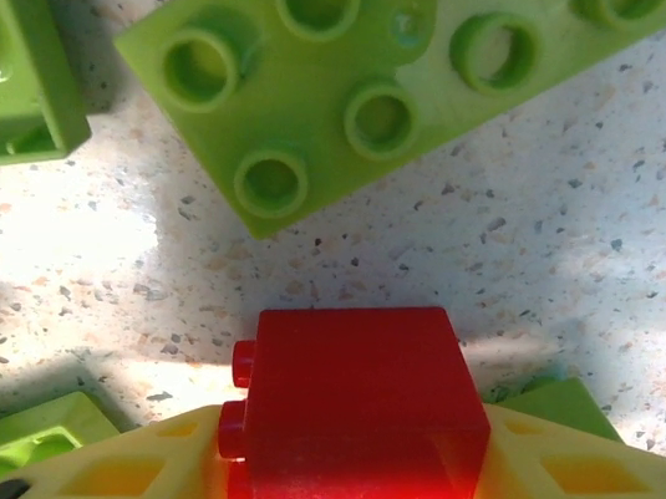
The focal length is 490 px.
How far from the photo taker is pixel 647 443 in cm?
12.7

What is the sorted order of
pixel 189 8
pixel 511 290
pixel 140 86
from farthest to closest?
pixel 511 290
pixel 140 86
pixel 189 8

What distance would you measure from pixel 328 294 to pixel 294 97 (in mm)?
48

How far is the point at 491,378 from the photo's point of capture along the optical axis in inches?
4.44

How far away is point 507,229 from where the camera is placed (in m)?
0.09

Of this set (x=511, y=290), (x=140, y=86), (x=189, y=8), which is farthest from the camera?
(x=511, y=290)

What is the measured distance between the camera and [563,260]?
0.10 meters

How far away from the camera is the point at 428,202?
0.296ft

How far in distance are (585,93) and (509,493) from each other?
65 millimetres

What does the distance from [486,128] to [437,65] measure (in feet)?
0.09

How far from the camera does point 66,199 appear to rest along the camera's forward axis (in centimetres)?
8.7

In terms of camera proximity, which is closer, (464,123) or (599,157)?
(464,123)

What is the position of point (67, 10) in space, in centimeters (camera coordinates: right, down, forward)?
(-3.9, -3.6, 7.2)

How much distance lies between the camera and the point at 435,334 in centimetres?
9.4

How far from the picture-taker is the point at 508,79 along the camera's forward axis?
0.06 meters

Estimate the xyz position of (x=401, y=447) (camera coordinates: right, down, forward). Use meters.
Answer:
(0.011, 0.031, 0.075)

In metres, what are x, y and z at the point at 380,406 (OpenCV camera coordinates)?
(0.008, 0.025, 0.078)

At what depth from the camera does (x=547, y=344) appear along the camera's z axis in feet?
0.35

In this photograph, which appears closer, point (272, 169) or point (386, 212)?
point (272, 169)

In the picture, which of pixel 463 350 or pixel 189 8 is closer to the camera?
pixel 189 8

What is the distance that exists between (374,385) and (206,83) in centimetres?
5.3

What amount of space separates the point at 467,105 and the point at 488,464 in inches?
2.18
